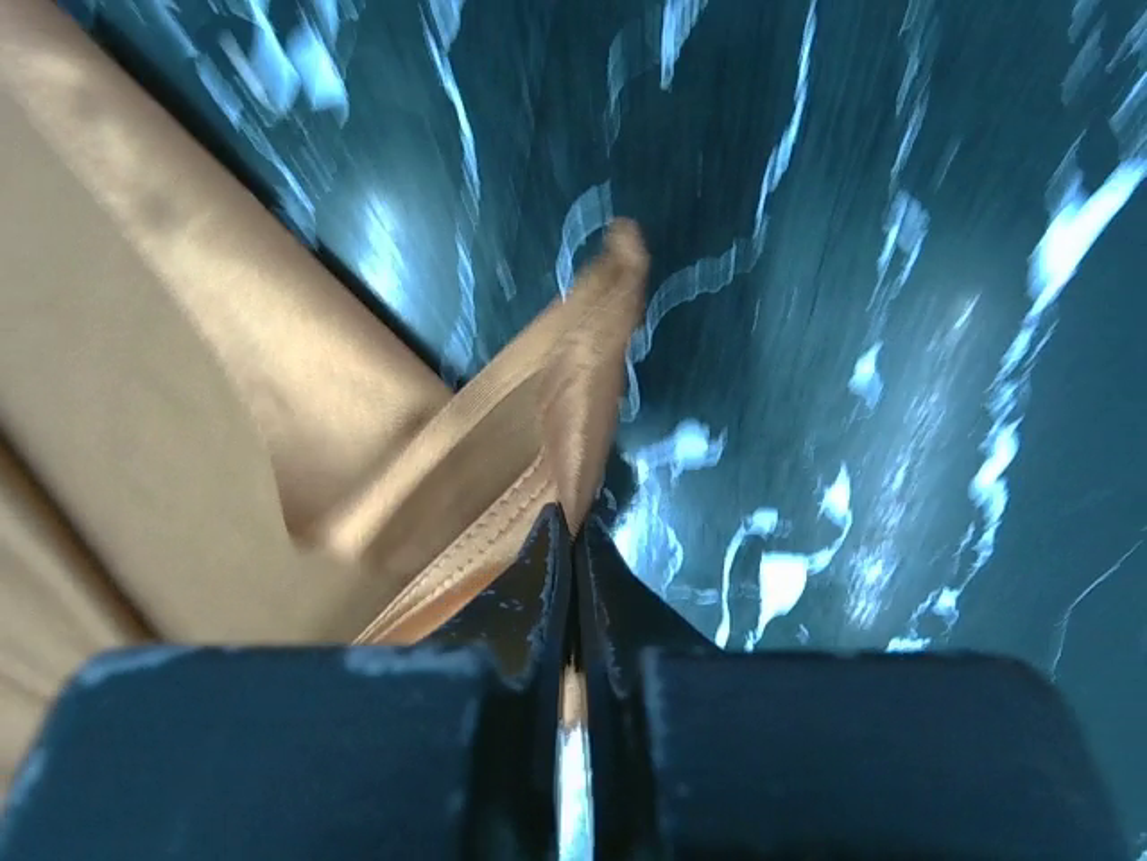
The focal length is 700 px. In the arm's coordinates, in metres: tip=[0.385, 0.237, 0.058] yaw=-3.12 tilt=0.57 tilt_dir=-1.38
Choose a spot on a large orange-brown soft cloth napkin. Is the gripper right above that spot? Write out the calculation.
Large orange-brown soft cloth napkin: at (237, 465)
Where the gripper would land: (591, 462)
Offset right in the picture ≈ -0.096 m
Offset up in the picture ≈ -0.001 m
Picture right, in the arm's axes = (cos(yaw), sin(yaw)) = (cos(-3.12), sin(-3.12)) = (-1.000, -0.022)
Picture up, in the arm's axes = (-sin(yaw), cos(yaw)) = (0.022, -1.000)
Move = offset right · picture right + offset up · picture up = -0.096 · (-1.000, -0.022) + (-0.001) · (0.022, -1.000) = (0.096, 0.003) m
Target = tip + move = (0.385, 0.237) + (0.096, 0.003) = (0.481, 0.240) m
Length of the move = √(0.096² + 0.003²) = 0.096 m
Lined up (within 0.02 m)? 0.096 ≥ 0.02, so no
